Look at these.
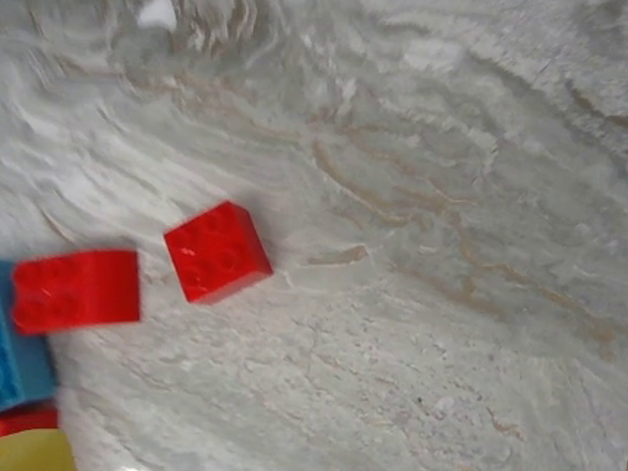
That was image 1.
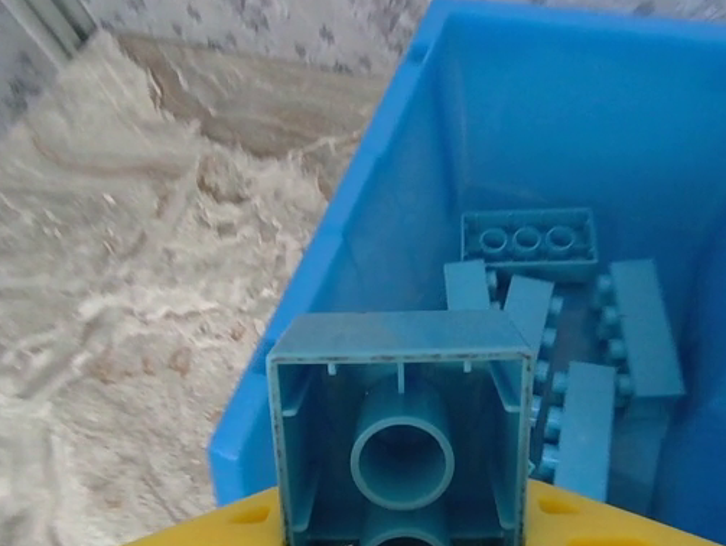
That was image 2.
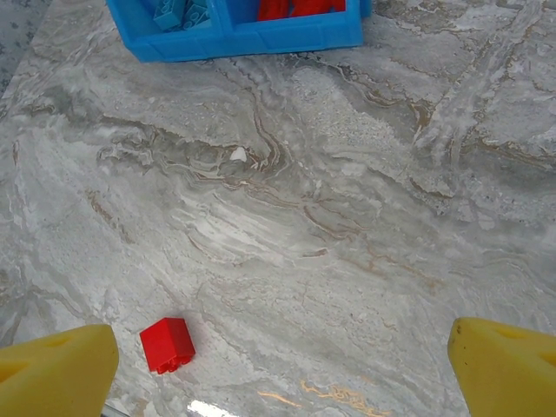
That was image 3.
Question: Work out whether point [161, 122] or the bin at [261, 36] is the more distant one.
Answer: Point [161, 122].

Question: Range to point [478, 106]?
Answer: 317 mm.

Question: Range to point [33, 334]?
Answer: 409 mm.

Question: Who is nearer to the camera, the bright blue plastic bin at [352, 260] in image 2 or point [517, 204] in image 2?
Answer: The bright blue plastic bin at [352, 260] in image 2.

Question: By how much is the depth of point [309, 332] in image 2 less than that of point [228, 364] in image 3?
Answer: 242 mm.

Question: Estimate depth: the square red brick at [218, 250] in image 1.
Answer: 226 mm.

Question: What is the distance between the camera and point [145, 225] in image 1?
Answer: 259 mm.

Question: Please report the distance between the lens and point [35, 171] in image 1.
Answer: 280 mm.

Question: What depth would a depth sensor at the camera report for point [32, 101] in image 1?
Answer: 288 mm.

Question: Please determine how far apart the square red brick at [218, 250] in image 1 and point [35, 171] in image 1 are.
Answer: 117 mm.

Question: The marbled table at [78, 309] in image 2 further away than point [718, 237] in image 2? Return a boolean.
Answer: True

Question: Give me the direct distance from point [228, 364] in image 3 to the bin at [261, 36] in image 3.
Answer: 345 mm.

